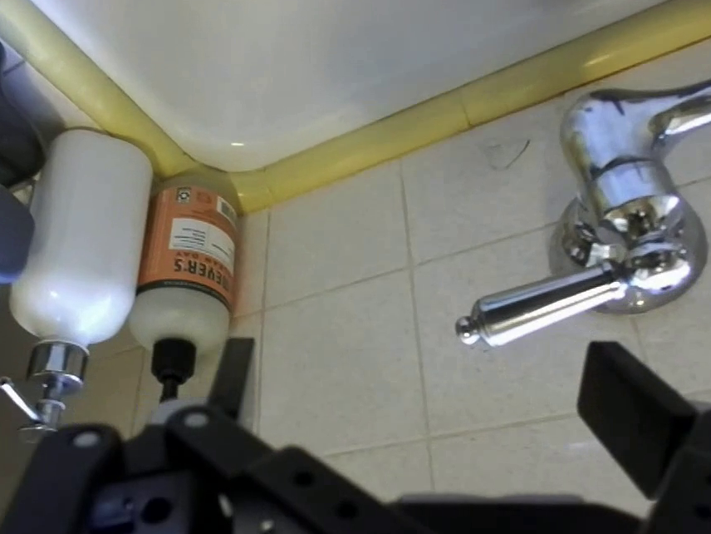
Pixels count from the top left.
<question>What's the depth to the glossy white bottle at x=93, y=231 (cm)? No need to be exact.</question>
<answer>approximately 37 cm</answer>
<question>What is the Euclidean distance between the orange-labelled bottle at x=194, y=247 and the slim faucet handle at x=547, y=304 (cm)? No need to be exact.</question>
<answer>approximately 25 cm</answer>
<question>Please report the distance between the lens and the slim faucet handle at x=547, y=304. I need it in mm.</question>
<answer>approximately 224 mm</answer>
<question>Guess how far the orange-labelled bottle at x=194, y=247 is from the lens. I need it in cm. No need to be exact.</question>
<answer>approximately 41 cm</answer>
